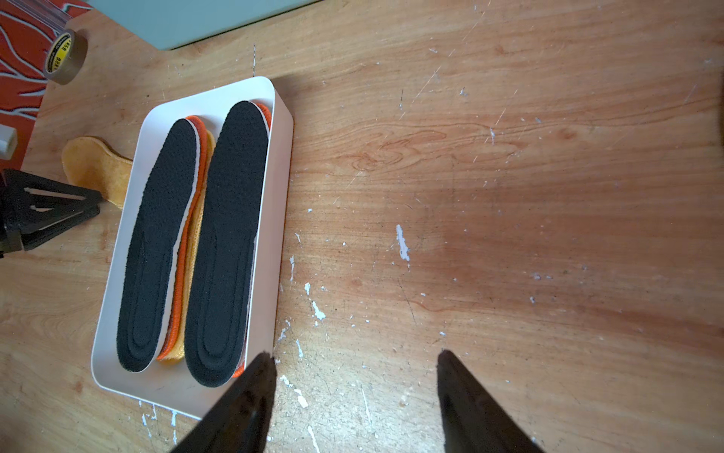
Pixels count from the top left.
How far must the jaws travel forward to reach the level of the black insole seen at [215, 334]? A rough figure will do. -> About 9 cm.
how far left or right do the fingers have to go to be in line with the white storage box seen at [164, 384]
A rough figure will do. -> Left 18 cm.
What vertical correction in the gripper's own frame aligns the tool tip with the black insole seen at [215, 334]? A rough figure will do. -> Down 9 cm.
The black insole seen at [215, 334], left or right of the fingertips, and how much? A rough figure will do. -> Left 12 cm.
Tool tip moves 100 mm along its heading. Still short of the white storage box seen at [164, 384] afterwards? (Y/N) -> N.
